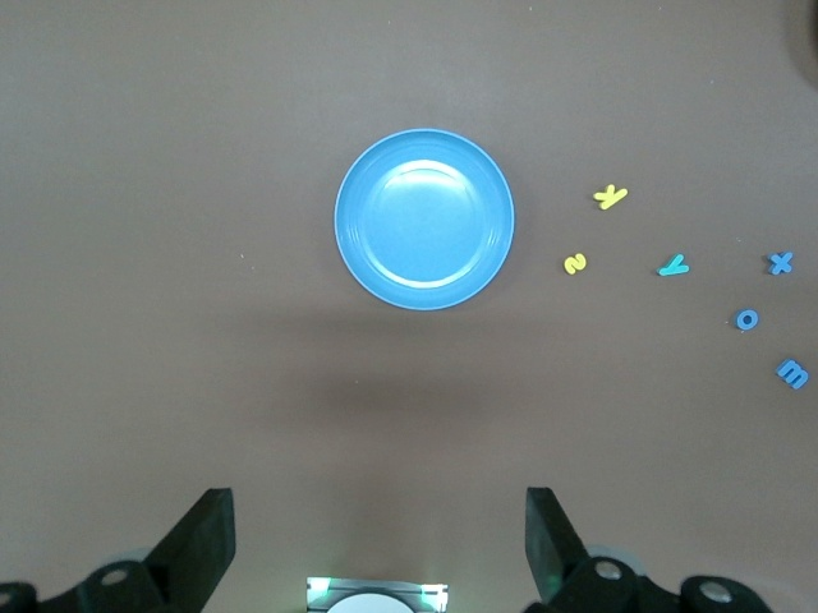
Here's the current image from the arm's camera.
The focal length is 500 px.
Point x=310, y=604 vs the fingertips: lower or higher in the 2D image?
lower
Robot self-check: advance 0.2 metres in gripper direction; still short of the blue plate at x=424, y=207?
yes
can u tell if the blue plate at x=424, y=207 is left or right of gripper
right
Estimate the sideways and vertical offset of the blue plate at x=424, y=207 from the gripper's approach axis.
right: 0.023 metres; up: 0.145 metres
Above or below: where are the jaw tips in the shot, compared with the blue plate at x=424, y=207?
below
